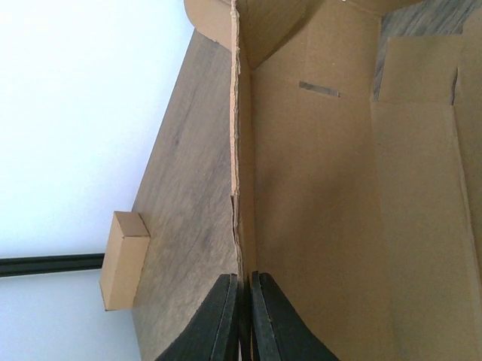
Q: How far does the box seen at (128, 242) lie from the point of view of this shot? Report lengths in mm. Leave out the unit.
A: 556
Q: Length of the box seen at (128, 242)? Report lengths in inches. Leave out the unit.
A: 7.9
